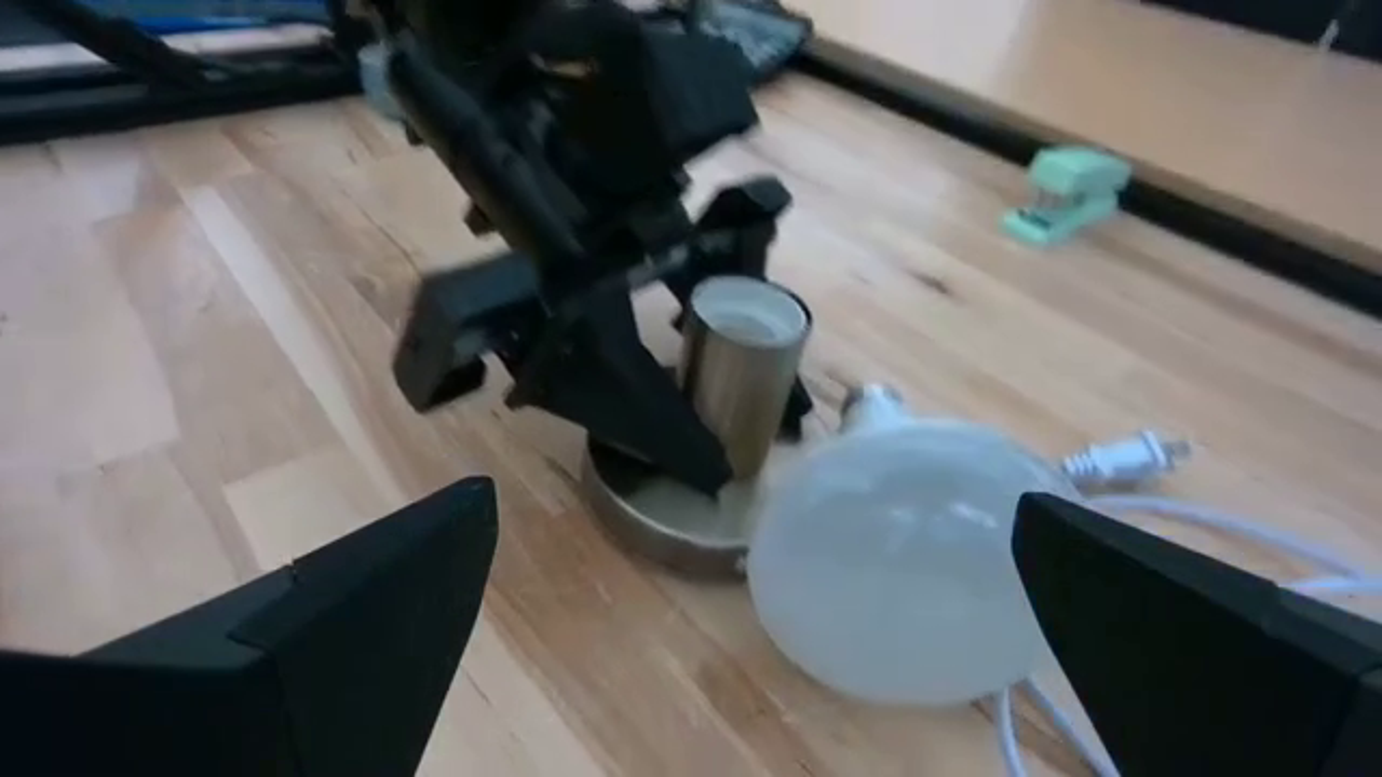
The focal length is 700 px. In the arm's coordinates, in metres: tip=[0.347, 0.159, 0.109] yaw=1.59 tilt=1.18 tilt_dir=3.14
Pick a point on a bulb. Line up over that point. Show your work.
Bulb: at (886, 583)
Going straight down, the gripper lands: below the picture
Error right in the picture ~ 0.046 m
Error up in the picture ~ 0.037 m
Picture right, in the arm's axes = (cos(yaw), sin(yaw)) = (cos(1.59), sin(1.59)) = (-0.019, 1.000)
Picture up, in the arm's axes = (-sin(yaw), cos(yaw)) = (-1.000, -0.019)
Move = error right * picture right + error up * picture up = 0.046 * (-0.019, 1.000) + 0.037 * (-1.000, -0.019) = (-0.038, 0.045) m
Goal = tip + move = (0.347, 0.159) + (-0.038, 0.045) = (0.309, 0.204) m
Distance to move = sqrt((-0.038)**2 + 0.045**2) = 0.059 m
Already lined up (within 0.02 m)? 0.059 >= 0.02, so no
